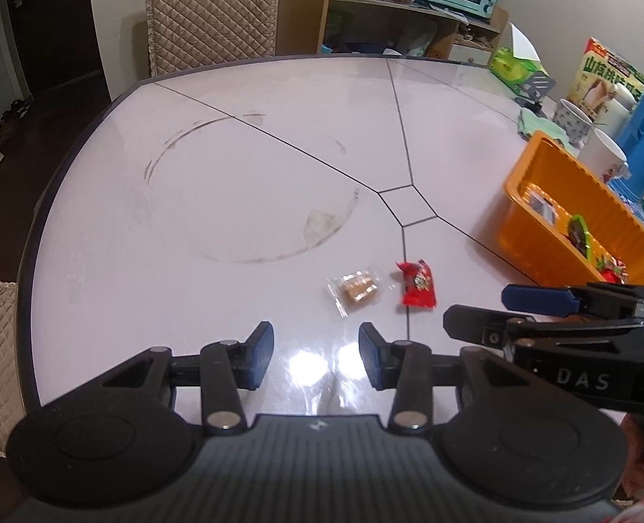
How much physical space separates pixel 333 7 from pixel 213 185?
1282mm

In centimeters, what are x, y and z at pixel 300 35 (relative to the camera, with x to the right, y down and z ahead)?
(-7.4, -79.5, 91.9)

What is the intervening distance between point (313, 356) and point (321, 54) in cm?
52.6

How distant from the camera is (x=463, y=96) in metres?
0.487

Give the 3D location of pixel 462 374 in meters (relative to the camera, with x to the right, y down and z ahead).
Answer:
(0.042, 0.034, 0.084)

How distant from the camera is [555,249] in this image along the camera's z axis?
0.227 m

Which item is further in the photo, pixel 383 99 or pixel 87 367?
pixel 383 99

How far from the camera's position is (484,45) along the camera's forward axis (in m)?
1.058

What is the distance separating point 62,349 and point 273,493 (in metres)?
0.237

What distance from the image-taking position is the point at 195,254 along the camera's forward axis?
240 mm

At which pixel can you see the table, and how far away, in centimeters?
(224, 187), 28.3 centimeters

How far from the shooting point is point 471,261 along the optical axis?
0.273m

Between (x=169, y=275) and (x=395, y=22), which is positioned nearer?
(x=169, y=275)

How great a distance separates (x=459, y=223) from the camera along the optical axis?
297 mm

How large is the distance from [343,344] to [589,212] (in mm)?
386

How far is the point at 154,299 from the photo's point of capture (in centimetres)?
21.4

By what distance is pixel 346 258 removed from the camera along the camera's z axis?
0.841 feet
